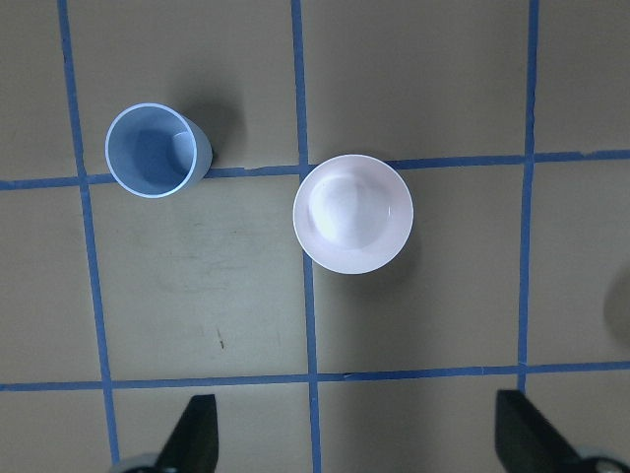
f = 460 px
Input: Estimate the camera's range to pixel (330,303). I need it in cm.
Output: 51.4
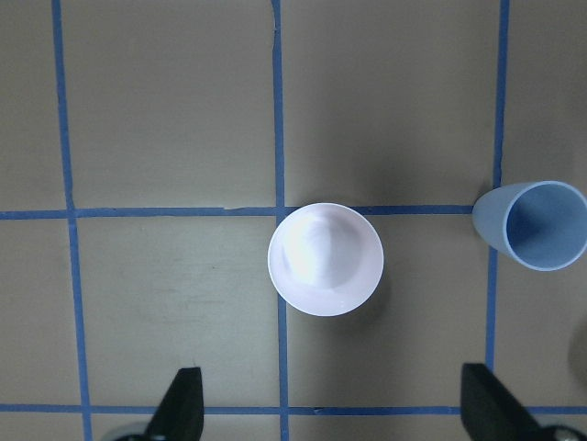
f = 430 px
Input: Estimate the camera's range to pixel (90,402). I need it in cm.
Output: 51.3
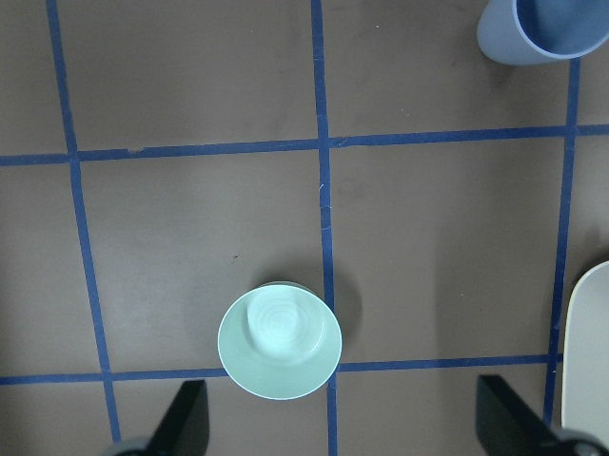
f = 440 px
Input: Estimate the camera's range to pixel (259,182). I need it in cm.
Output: 43.6
